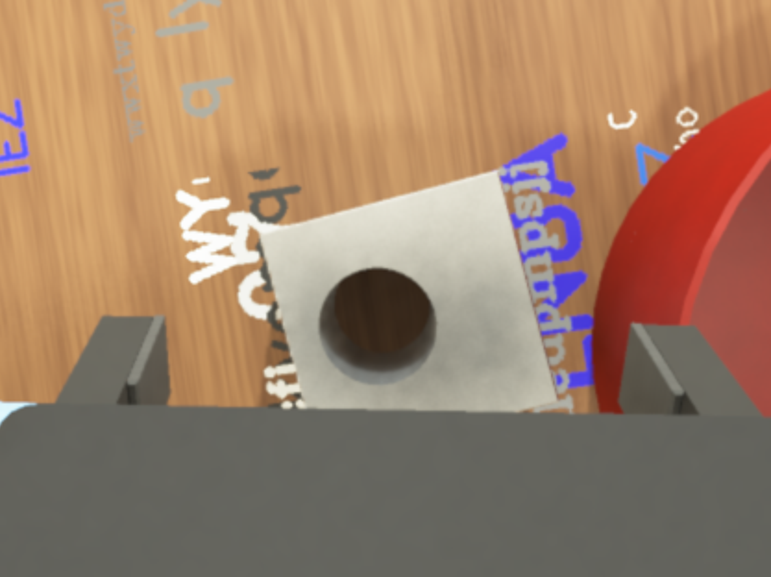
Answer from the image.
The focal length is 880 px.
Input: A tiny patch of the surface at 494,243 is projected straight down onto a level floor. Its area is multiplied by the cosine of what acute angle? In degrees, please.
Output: About 0°
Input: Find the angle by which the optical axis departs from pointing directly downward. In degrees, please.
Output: About 5°
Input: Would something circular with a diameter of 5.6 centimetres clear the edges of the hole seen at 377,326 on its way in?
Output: No
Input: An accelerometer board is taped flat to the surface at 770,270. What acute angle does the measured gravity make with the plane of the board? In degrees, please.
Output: About 90°
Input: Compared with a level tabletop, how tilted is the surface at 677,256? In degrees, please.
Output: About 90°
